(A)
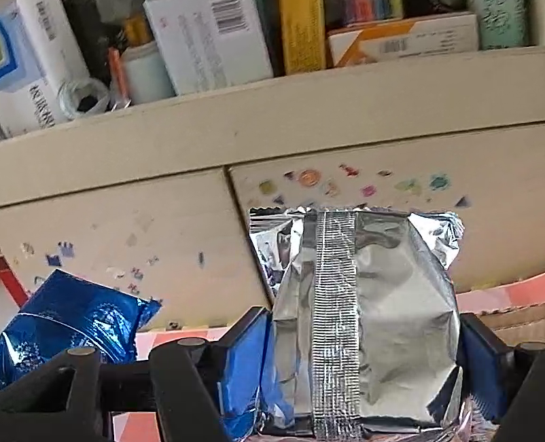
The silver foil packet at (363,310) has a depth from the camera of 11.5 cm.
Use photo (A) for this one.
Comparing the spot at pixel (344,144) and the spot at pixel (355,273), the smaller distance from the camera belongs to the spot at pixel (355,273).
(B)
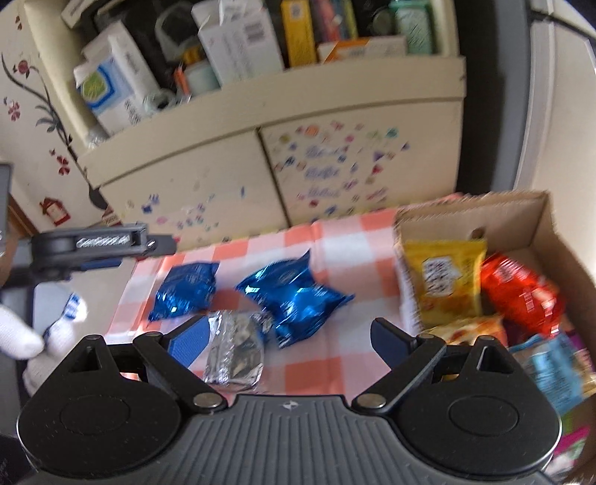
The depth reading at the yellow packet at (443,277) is 20.0 cm.
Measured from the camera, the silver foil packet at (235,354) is 24.0 cm away.
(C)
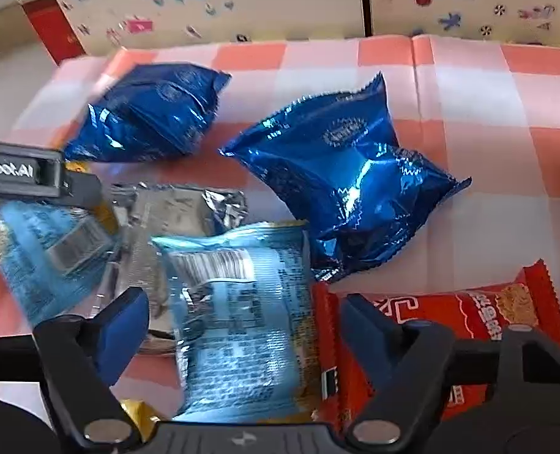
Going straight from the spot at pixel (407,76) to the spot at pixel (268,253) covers 17.5 cm.
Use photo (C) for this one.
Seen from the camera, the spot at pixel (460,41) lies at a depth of 29.8 cm.
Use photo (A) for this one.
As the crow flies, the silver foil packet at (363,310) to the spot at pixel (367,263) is 1.2 cm.
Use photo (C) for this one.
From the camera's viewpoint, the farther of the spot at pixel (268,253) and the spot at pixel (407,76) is the spot at pixel (407,76).
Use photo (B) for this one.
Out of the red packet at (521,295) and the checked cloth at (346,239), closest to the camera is the red packet.
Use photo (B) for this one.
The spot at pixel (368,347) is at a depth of 24.2 cm.
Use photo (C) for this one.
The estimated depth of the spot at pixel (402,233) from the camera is 19.8 cm.
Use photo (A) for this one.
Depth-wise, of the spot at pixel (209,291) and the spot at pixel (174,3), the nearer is the spot at pixel (174,3).
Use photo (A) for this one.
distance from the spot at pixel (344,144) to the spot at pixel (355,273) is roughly 25.7 cm
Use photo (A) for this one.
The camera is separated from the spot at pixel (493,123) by 34.2 cm.
